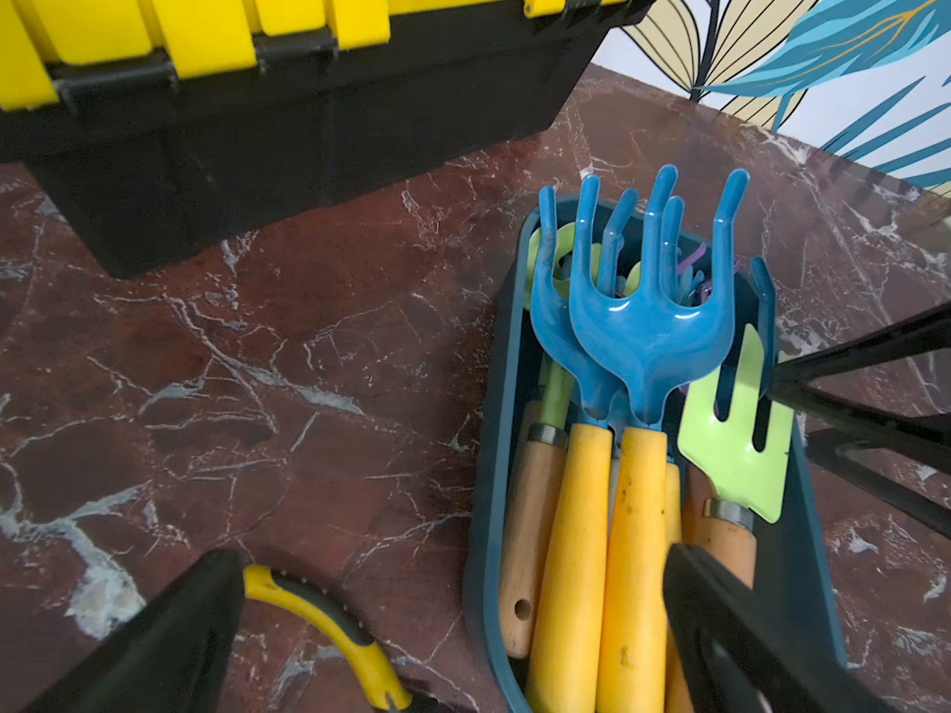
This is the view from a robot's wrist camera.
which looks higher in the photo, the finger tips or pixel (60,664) The finger tips.
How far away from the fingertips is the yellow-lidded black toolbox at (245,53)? 15.2 centimetres.
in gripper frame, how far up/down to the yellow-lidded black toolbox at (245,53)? Up by 9.3 centimetres.
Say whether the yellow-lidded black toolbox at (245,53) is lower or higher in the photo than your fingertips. Higher.
